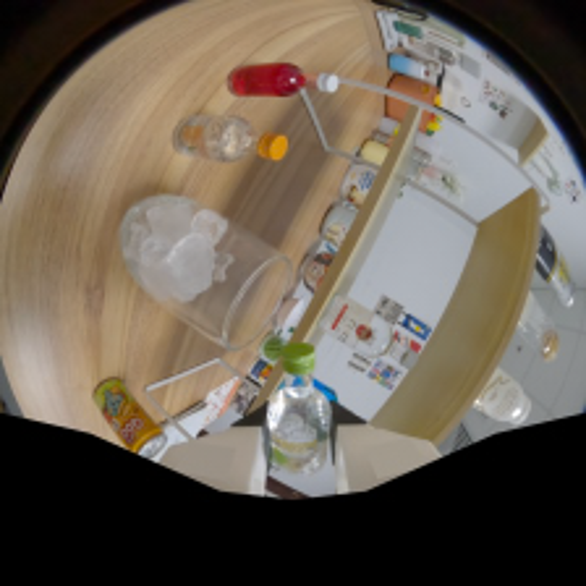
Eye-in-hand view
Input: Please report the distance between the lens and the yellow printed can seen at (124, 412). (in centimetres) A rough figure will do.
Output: Approx. 16 cm.
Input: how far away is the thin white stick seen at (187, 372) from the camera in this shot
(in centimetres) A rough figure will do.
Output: Approx. 35 cm.
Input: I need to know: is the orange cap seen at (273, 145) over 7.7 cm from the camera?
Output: Yes.
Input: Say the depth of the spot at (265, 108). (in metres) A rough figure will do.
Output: Approx. 0.19 m.
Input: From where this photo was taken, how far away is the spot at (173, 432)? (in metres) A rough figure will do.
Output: Approx. 0.37 m.
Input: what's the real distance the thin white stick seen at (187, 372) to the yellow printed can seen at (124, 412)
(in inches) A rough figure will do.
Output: Approx. 7 in.
